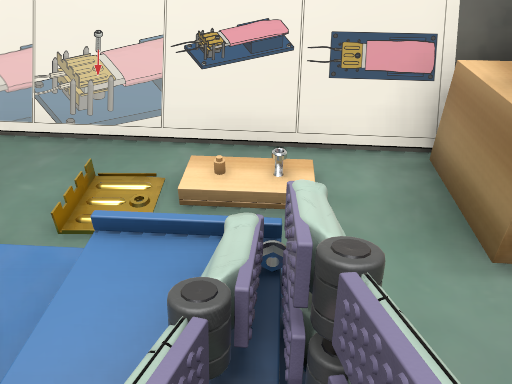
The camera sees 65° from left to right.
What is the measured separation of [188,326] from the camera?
0.272 ft

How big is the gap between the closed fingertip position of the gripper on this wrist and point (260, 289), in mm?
20

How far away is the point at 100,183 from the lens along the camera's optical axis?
25.2 centimetres

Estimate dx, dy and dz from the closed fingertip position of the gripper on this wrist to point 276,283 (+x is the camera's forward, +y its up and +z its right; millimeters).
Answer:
(17, -11, 2)

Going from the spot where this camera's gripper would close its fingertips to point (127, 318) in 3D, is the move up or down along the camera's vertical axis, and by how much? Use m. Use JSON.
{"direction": "down", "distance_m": 0.020}

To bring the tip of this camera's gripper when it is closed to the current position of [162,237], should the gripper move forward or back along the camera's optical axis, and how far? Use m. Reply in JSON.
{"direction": "forward", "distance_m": 0.038}

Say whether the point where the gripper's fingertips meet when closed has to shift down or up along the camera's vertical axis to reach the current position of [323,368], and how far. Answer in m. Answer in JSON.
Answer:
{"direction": "down", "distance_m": 0.018}

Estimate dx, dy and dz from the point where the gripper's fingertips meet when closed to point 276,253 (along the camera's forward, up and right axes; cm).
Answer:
(1.5, 0.0, 0.2)

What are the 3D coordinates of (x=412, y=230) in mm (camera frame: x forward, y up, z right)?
(219, -21, 86)

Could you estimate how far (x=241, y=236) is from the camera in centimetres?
12.2

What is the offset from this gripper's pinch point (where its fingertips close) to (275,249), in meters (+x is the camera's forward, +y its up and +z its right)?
(0.016, 0.001, 0.002)

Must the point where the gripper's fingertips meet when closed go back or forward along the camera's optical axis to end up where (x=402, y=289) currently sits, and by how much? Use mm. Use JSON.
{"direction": "forward", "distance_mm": 55}

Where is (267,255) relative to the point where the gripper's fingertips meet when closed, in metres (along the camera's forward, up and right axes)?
(0.015, -0.001, -0.001)

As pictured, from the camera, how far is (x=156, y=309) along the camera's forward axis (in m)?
0.136

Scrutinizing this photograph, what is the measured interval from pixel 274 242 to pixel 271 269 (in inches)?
0.40

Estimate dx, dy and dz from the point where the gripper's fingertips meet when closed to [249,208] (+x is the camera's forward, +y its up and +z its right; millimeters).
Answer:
(106, 12, -9)

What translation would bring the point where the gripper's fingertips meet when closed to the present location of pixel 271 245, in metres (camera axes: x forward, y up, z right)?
(0.018, 0.002, 0.000)

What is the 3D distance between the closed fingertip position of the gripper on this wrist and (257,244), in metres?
0.011
